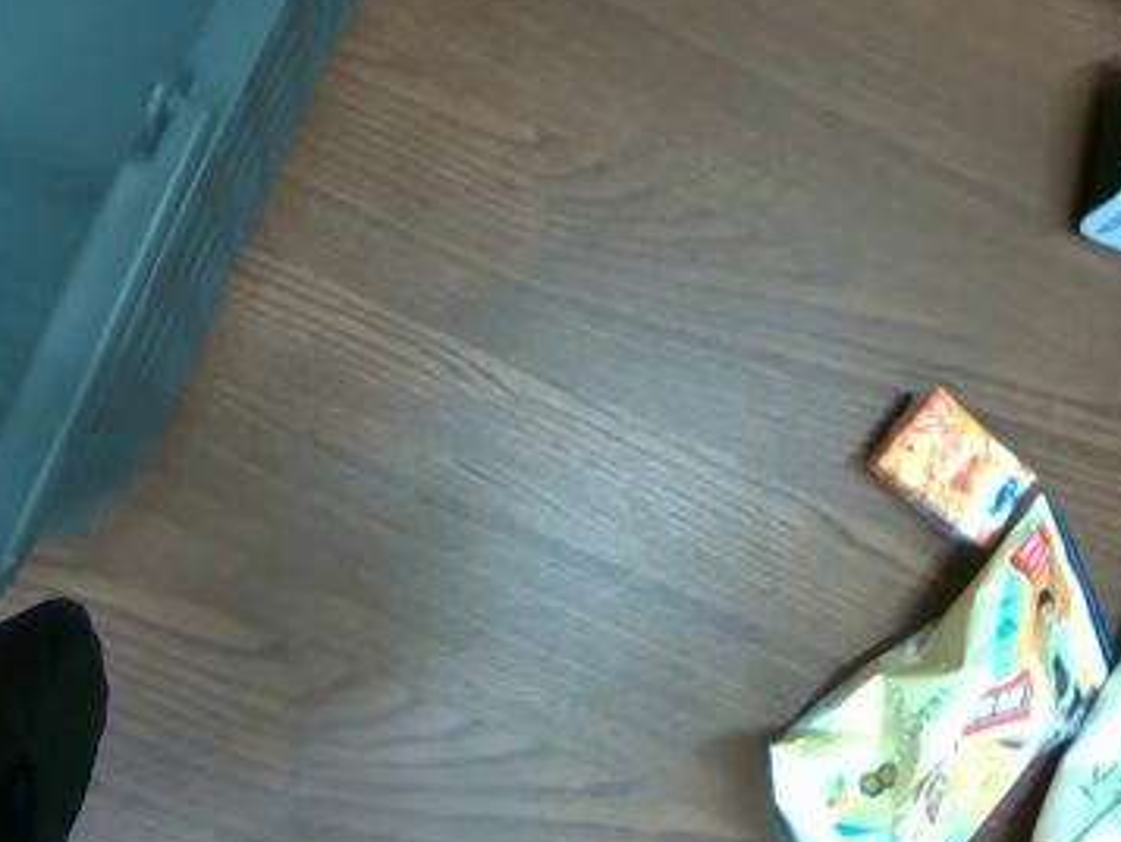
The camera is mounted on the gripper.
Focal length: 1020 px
From the camera's own point of view, is the wipes packet at pixel (1113, 812) toward its left or right?
=> right
Suppose the yellow snack packet at pixel (912, 749) is centered in the frame; which way should the camera turn to center the wipes packet at pixel (1113, 812) instead, right or left?
=> right
With image rows numbered from the top starting at zero, is the row number of the orange packet at pixel (946, 463) smaller than that of the yellow snack packet at pixel (912, 749)?
=> yes
Bucketing x into two bins where bin 0 is the right half, which does the orange packet at pixel (946, 463) fall in, column 1 or column 0?
=> column 0
